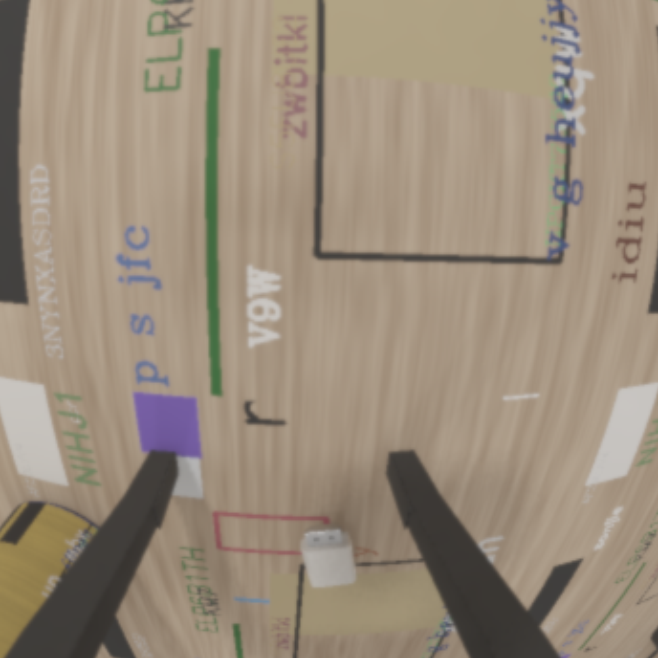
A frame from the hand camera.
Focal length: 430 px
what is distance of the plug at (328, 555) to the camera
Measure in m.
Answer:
About 0.16 m from the camera.
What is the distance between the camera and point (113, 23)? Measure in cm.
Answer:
10 cm.
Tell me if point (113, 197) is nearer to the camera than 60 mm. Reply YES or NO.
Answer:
NO
